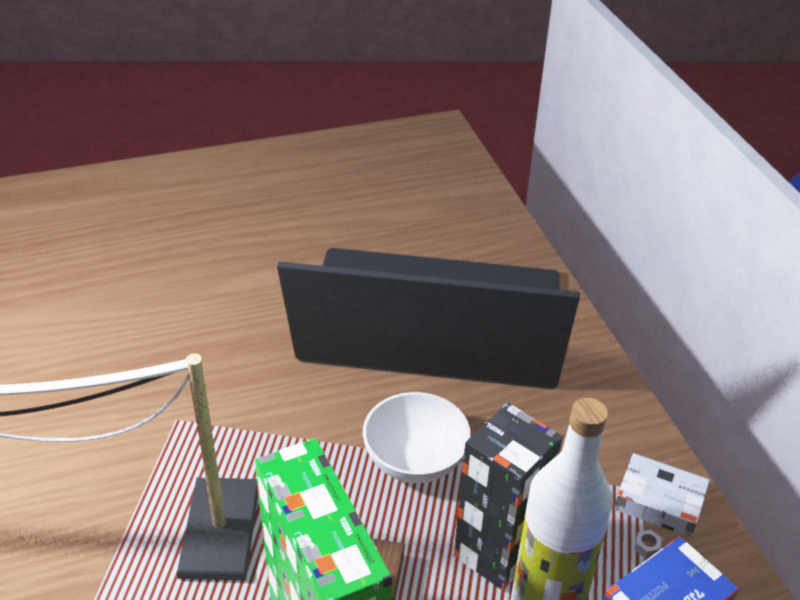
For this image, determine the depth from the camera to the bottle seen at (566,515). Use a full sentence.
The bottle seen at (566,515) appears at a camera distance of 0.90 meters.
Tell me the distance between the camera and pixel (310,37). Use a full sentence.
Pixel (310,37) lies at roughly 3.57 meters from the camera.
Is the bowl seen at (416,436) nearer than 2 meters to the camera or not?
Yes
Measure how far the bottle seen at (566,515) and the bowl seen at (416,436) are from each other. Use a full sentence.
Taking depth into account, the bottle seen at (566,515) and the bowl seen at (416,436) are 0.34 meters apart.
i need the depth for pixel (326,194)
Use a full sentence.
The distance from the camera to pixel (326,194) comes out to 1.60 meters.
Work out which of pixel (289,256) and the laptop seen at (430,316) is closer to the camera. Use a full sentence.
For pixel (289,256) versus the laptop seen at (430,316), closer to the camera is the laptop seen at (430,316).
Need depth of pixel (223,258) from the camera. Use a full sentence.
Relative to the camera, pixel (223,258) sits at a depth of 1.47 meters.
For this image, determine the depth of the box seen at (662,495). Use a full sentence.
The distance from the camera to the box seen at (662,495) comes out to 1.13 meters.
